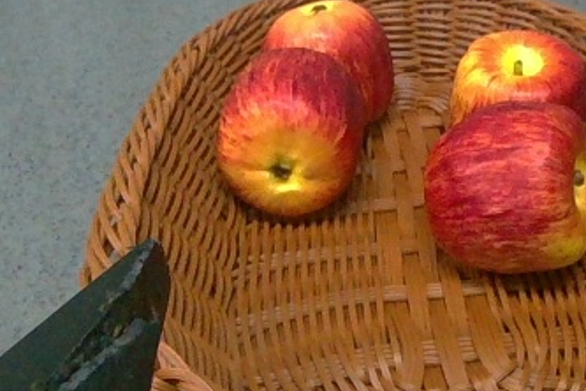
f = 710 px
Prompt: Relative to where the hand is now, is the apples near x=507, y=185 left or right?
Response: right

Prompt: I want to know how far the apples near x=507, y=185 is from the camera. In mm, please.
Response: 254

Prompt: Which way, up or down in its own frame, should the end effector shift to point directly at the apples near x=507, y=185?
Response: down

